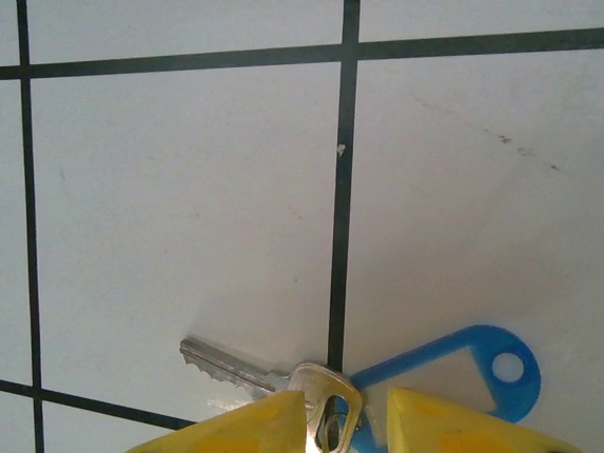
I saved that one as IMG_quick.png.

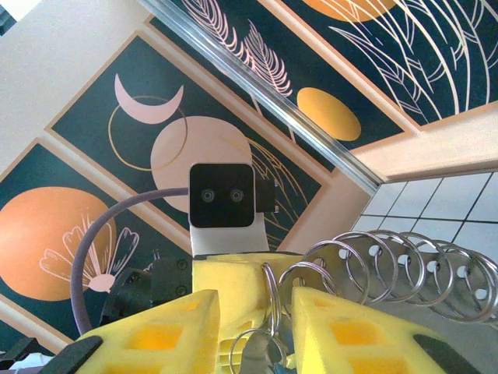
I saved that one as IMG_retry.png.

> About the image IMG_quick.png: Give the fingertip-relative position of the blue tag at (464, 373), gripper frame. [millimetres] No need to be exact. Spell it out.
right twenty-seven millimetres, up six millimetres and forward six millimetres
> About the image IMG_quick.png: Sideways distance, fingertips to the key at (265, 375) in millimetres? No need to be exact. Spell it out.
left twenty-one millimetres
